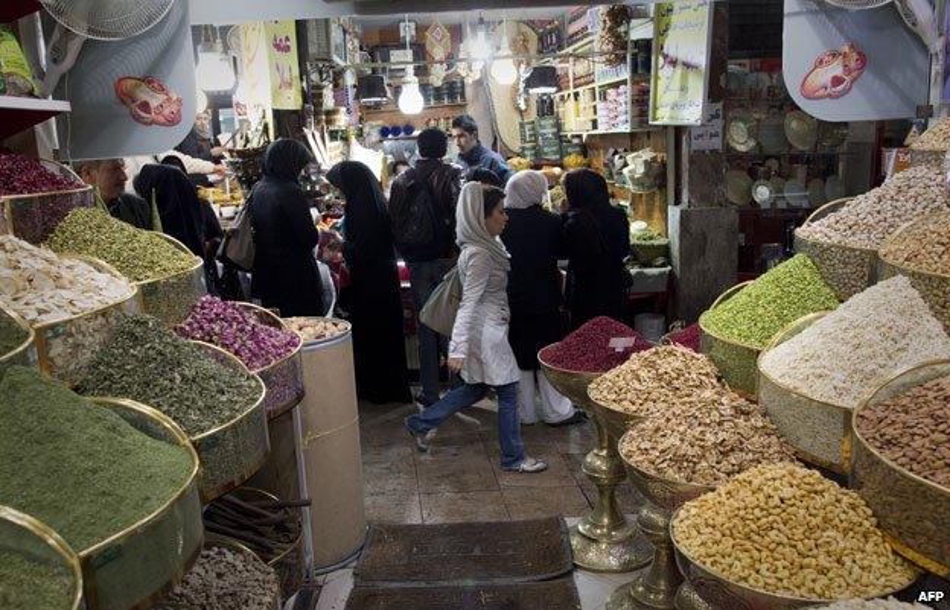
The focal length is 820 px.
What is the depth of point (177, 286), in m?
2.645
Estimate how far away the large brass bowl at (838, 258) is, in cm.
281.2
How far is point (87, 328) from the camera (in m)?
2.025
